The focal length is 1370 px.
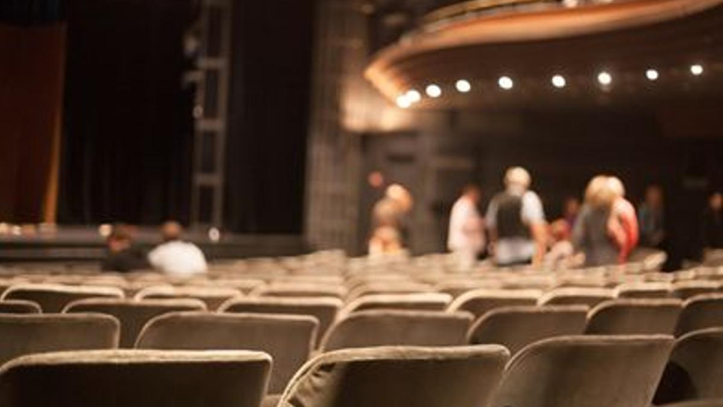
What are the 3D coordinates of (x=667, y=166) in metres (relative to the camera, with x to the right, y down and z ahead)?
(3.82, -0.46, 17.12)

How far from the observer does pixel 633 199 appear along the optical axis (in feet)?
56.5

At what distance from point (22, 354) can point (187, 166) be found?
1484 centimetres

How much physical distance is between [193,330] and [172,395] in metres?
1.26

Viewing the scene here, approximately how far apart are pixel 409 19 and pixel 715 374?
15.5m

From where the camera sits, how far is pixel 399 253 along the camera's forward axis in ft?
49.4

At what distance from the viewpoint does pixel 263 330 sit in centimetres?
371

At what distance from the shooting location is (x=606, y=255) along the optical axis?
10.5 m

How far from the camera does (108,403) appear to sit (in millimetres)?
2270

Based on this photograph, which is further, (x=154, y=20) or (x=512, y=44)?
(x=154, y=20)

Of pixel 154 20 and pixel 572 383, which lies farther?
pixel 154 20

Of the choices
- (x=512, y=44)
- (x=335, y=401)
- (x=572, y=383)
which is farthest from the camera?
(x=512, y=44)

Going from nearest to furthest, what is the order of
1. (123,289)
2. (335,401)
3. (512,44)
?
(335,401) < (123,289) < (512,44)

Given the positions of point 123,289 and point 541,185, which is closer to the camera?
point 123,289

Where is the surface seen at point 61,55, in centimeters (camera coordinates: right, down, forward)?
(-301, -148, 1373)

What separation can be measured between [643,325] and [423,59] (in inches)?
424

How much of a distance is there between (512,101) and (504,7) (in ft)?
3.90

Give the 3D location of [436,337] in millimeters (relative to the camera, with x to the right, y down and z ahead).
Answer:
(225, 401, 4109)

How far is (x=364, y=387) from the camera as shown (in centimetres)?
247

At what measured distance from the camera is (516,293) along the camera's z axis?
521 centimetres

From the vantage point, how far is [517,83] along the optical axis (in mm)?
14343

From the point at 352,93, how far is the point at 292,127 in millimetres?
984

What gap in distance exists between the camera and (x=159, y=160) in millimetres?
18281
